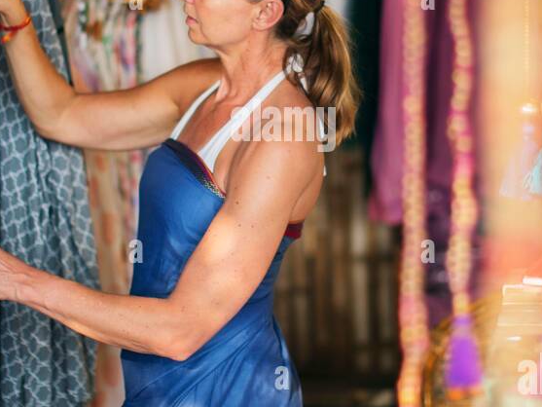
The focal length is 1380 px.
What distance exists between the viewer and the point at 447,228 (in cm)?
463

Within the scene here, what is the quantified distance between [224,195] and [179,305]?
8.6 inches

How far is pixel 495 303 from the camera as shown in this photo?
2.84m

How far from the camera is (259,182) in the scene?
92.3 inches

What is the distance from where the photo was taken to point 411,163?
14.6 feet

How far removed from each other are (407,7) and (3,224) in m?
2.10

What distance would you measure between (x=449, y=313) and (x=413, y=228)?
17.7 inches

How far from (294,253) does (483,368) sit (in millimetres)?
2875

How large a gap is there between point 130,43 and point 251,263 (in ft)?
4.71

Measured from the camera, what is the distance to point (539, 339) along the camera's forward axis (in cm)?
246

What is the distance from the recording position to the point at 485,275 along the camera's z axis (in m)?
4.60

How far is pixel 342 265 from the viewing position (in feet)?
17.5

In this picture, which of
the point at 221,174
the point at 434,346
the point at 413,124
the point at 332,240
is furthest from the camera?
the point at 332,240

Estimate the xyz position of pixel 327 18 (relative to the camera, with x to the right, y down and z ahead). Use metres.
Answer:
(0.10, -0.34, 2.56)

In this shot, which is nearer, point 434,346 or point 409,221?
point 434,346

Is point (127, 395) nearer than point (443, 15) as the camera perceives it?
Yes

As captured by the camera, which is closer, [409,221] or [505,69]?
[505,69]

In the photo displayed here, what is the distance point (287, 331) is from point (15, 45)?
2.86 metres

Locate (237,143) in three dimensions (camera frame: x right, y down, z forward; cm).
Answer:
(-6, -11, 245)

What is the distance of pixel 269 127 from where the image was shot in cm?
243

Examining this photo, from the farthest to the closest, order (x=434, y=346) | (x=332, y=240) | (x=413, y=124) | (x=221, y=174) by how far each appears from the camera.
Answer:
(x=332, y=240)
(x=413, y=124)
(x=434, y=346)
(x=221, y=174)

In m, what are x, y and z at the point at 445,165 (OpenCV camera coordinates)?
(0.57, -0.13, 4.50)

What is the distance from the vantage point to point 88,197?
299 centimetres
